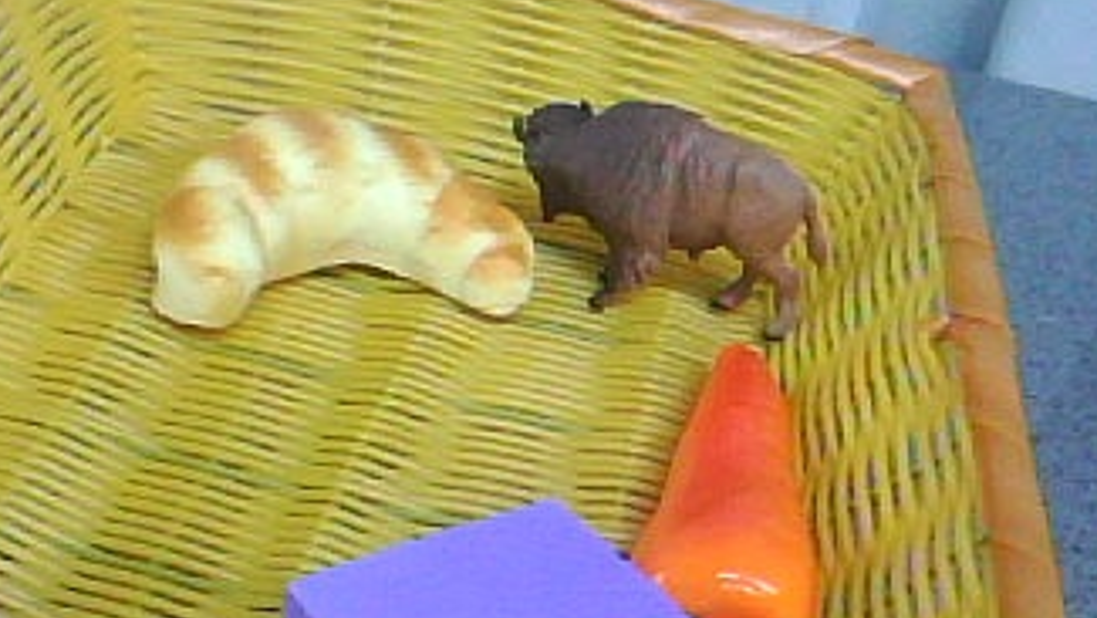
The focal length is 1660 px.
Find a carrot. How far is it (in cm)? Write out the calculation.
Position in the image: (730, 548)
Opposite edges: (652, 513), (798, 486)
Apparent size = √((798 - 652)² + (513 - 486)²) = 148 px
Actual size ≈ 3.4 cm
Depth = focal length × actual size / apparent size = 1660 × 3.4 / 148 = 38.1 cm
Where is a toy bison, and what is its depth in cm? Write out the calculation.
Position in the image: (663, 180)
Opposite edges: (537, 188), (825, 241)
Apparent size = √((825 - 537)² + (241 - 188)²) = 293 px
Actual size ≈ 8.4 cm
Depth = focal length × actual size / apparent size = 1660 × 8.4 / 293 = 47.6 cm
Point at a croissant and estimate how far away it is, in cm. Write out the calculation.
Position in the image: (315, 187)
Opposite edges: (157, 221), (504, 208)
Apparent size = √((504 - 157)² + (221 - 208)²) = 347 px
Actual size ≈ 10.2 cm
Depth = focal length × actual size / apparent size = 1660 × 10.2 / 347 = 48.8 cm
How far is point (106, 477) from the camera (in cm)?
39.9
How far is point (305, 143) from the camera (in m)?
0.461
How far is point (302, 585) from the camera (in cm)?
29.6
